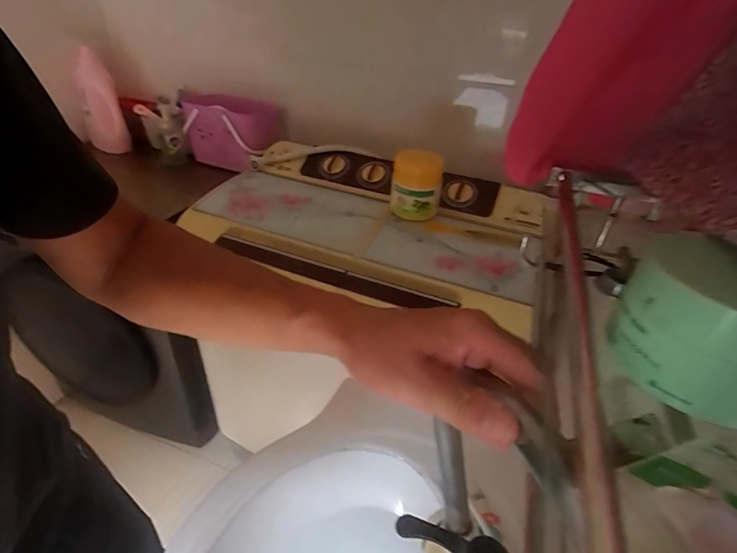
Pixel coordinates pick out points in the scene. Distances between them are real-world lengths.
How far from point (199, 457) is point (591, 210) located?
4.637ft

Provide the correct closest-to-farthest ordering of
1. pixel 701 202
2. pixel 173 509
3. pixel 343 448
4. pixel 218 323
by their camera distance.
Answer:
pixel 701 202
pixel 218 323
pixel 343 448
pixel 173 509

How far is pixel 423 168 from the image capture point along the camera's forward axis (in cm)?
89.5

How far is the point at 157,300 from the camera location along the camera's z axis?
333mm

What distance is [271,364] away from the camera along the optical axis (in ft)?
3.46

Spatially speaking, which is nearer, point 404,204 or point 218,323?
point 218,323

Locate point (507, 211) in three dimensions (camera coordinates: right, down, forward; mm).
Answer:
(345, -162, 1006)

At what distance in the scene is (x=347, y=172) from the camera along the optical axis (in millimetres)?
1098

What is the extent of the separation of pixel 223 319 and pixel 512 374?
21.1 centimetres

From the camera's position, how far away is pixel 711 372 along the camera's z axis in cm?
18.3

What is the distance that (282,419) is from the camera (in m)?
1.06

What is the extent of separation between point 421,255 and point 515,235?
22.7 cm

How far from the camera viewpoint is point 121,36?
1.27 m

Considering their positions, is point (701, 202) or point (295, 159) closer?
point (701, 202)

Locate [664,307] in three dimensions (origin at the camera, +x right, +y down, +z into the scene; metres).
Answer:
(0.142, 0.015, 0.194)

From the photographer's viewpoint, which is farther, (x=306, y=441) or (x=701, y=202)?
(x=306, y=441)

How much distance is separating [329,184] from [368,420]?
2.144ft

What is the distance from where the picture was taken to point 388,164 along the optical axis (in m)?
1.04

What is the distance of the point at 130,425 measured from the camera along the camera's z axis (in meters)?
1.32

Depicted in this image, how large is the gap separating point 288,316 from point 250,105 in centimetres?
105.9

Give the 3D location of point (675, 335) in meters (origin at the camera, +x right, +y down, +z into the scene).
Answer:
(0.145, 0.028, 0.191)

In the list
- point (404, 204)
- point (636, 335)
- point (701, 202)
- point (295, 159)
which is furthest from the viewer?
point (295, 159)

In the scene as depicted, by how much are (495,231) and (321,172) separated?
485 mm
